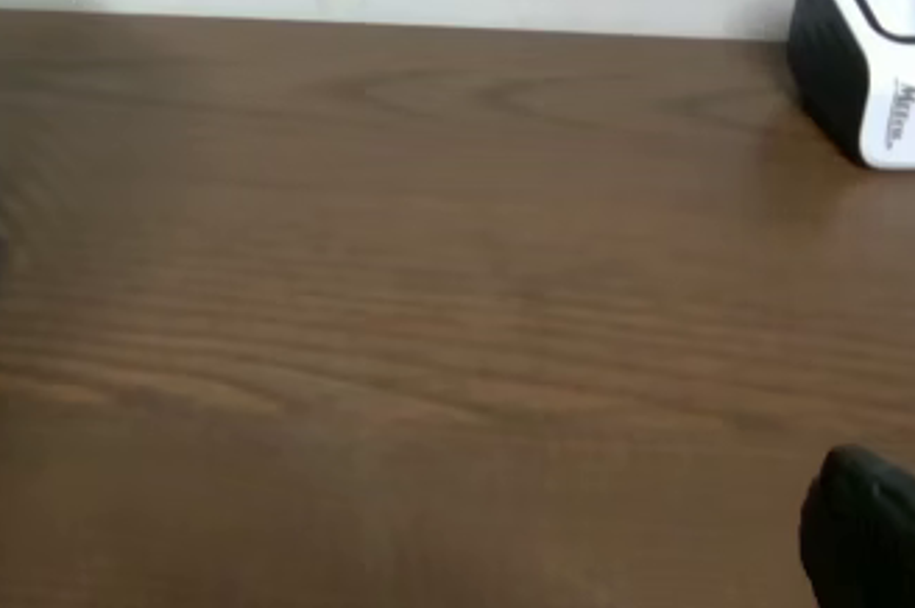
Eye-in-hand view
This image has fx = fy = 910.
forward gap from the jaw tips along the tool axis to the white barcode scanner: 35.2 cm
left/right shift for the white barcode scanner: Right: 26.2 cm
